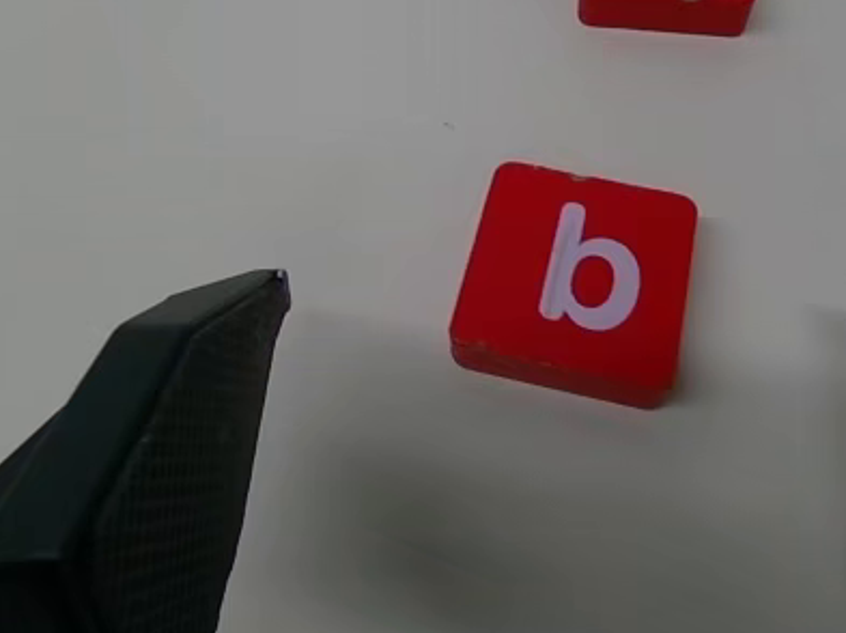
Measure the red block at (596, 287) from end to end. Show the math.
Real size: about 2.9 cm
Edge pixels: (470, 263), (683, 305)
Size in the image = sqrt((683 - 470)^2 + (305 - 263)^2) = 217 px
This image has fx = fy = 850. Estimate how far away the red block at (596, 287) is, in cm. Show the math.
Depth = focal length * real size / size in the image = 850 * 2.9 / 217 = 11.4 cm
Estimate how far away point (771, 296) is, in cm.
12.8
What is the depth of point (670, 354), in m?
0.112
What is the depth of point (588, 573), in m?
0.106
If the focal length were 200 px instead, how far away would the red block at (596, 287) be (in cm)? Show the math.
Depth = focal length * real size / size in the image = 200 * 2.9 / 217 = 2.7 cm
